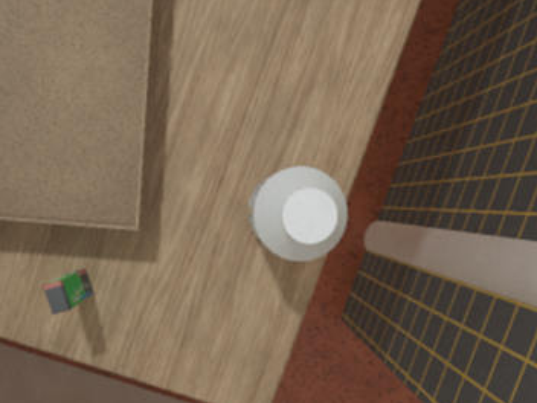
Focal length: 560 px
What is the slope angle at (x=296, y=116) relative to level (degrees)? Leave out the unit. 0
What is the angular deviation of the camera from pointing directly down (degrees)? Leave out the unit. 5
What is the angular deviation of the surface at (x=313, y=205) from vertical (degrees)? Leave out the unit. 90
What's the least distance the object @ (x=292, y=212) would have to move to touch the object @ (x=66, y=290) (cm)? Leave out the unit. 12.4
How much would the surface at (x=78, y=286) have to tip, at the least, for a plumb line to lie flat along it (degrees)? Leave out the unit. 0
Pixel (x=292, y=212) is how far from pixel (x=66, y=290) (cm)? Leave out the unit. 15.5
